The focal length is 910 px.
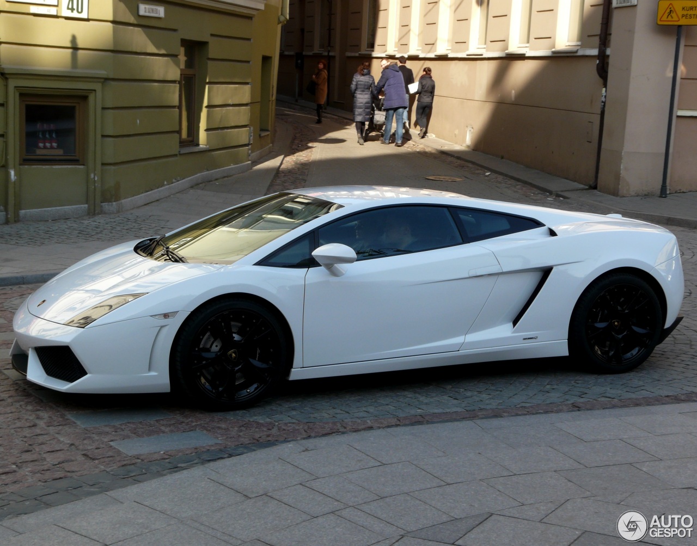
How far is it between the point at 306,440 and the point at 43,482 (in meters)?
1.32

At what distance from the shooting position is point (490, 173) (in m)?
19.9

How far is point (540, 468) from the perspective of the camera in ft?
14.3

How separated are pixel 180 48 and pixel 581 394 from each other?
443 inches

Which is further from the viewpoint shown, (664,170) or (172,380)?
(664,170)

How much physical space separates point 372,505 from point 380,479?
31cm

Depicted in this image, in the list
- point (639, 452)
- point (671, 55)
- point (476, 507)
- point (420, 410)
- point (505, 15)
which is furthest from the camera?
point (505, 15)

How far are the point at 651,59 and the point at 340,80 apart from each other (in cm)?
1949

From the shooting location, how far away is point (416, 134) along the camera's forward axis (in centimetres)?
2666

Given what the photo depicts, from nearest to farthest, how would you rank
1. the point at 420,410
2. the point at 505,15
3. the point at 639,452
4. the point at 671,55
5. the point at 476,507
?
the point at 476,507
the point at 639,452
the point at 420,410
the point at 671,55
the point at 505,15

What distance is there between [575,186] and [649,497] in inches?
559

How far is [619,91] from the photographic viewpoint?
16156 millimetres

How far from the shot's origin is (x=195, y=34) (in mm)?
15422

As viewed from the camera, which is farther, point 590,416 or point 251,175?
point 251,175

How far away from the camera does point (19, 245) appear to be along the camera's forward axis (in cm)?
1093

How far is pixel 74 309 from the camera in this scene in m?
5.19

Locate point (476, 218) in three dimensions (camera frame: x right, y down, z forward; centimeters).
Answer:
(84, -36, 600)

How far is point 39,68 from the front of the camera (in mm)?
12359

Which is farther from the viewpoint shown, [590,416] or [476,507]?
[590,416]

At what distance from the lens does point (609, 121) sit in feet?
54.2

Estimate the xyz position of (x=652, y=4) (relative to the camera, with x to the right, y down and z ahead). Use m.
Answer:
(5.17, -4.58, 15.52)

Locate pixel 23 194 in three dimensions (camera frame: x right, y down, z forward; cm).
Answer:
(-452, -110, 1266)

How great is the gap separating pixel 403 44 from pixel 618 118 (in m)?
13.7
